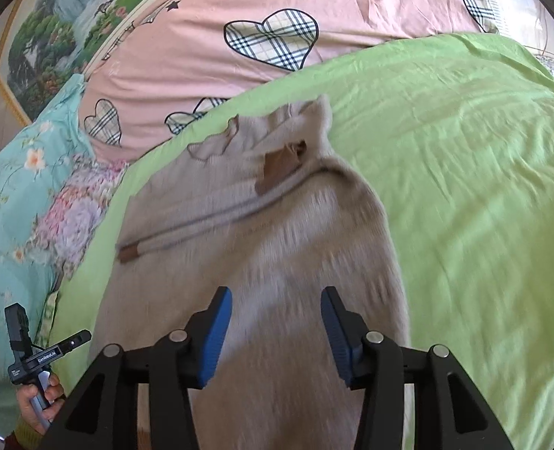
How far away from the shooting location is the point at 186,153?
1.569 feet

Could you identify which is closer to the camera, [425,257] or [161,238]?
[425,257]

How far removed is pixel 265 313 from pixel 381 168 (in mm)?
183

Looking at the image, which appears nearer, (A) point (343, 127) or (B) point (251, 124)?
(A) point (343, 127)

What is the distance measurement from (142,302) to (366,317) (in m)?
0.30

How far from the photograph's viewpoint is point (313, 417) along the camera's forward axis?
4.15 inches

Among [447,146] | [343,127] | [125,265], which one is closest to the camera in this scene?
[447,146]

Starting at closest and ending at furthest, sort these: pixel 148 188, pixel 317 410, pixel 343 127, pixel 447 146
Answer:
pixel 317 410
pixel 447 146
pixel 343 127
pixel 148 188

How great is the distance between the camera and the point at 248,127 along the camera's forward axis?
1.358ft

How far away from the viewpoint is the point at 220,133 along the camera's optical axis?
484mm

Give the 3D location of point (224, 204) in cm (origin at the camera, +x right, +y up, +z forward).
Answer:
(-6.9, 2.7, 30.6)

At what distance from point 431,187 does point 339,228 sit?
0.315 ft

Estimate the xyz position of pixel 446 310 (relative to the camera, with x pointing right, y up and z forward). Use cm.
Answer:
(10.9, -5.4, 11.4)

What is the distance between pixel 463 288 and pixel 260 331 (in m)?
0.15

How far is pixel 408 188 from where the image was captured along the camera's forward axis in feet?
0.62

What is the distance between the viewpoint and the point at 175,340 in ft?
0.23

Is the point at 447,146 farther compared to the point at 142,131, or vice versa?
the point at 142,131

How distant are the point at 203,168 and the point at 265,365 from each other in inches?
14.52

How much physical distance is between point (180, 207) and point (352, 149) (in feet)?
0.85

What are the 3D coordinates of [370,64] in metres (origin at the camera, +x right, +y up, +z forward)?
(0.190, 0.329, 0.368)

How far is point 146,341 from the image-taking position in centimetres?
22.6

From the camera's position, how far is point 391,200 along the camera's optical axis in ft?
0.63

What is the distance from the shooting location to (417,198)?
0.587 ft
